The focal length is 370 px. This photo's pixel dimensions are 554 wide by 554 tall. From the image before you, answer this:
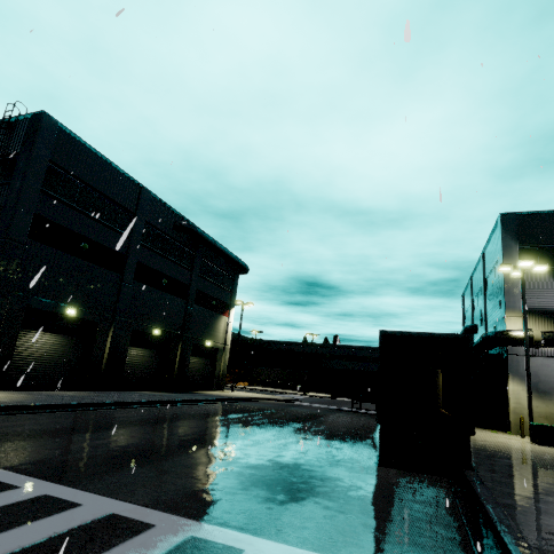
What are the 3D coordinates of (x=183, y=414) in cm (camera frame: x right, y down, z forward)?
(-465, 693, 1813)

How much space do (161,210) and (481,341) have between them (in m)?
26.0

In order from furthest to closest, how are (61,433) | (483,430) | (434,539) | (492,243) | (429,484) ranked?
(492,243) → (483,430) → (61,433) → (429,484) → (434,539)

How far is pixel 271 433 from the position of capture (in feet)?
49.1

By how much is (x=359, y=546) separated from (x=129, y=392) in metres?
24.1

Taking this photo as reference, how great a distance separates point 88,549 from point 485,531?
6079 millimetres

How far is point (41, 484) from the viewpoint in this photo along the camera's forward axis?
6.43 metres

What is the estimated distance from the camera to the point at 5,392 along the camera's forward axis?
1806cm

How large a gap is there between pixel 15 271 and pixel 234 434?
14.4 meters

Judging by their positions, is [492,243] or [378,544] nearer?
[378,544]

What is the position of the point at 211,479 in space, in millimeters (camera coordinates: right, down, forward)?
(-1407, 4346, 7724)

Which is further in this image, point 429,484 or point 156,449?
point 156,449

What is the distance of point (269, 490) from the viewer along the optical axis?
7312mm

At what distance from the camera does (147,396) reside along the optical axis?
76.9 ft

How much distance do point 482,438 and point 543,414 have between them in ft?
23.7

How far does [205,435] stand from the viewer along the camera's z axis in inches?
509

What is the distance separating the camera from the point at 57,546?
4368mm

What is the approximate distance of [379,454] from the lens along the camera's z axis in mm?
11713

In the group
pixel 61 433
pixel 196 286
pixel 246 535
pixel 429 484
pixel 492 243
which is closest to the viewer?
pixel 246 535

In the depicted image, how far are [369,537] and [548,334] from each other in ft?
73.2

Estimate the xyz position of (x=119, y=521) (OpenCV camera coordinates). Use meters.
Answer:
(-2.27, 3.55, 5.22)

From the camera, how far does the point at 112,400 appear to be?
1927cm

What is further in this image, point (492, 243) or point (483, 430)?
point (492, 243)
